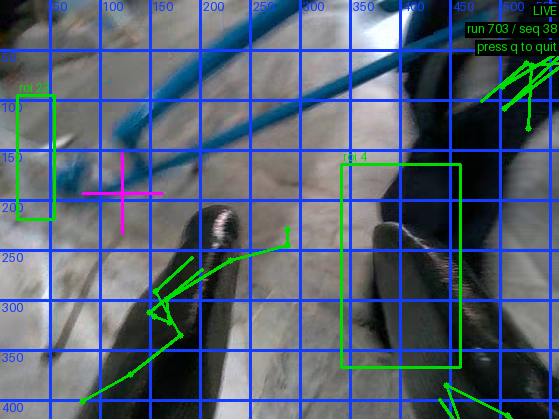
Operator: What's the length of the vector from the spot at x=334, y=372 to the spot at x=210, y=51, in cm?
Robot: Best guess: 67.9cm.
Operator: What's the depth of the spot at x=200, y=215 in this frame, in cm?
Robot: Estimated at 8.7cm.
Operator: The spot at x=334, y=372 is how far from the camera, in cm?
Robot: The camera is 69.7cm from the spot at x=334, y=372.
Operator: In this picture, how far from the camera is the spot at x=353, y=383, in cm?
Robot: About 68.1cm from the camera.
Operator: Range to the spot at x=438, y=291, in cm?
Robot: It's roughly 6.5cm from the lens.
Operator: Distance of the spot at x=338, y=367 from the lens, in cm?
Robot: The camera is 70.3cm from the spot at x=338, y=367.
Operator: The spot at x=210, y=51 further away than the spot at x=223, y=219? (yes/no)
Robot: yes
